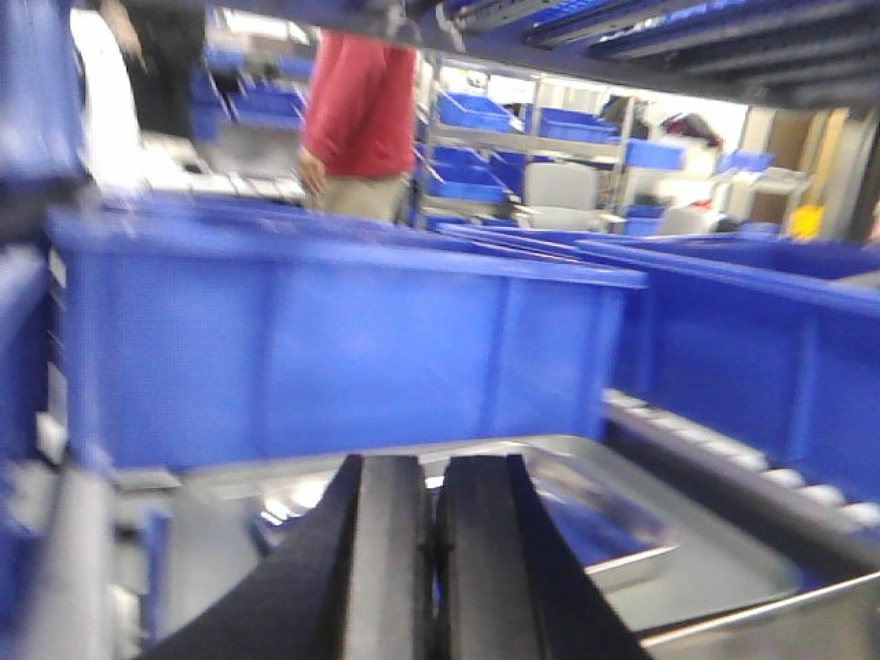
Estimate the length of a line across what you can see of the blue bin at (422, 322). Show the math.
Physical span ≈ 46.3 cm
Edge pixels: (64, 343), (620, 312)
Apparent span = √((620 - 64)² + (343 - 312)²) = 557 px
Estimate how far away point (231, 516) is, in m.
0.429
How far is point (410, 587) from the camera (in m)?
0.085
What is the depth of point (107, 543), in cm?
37.5
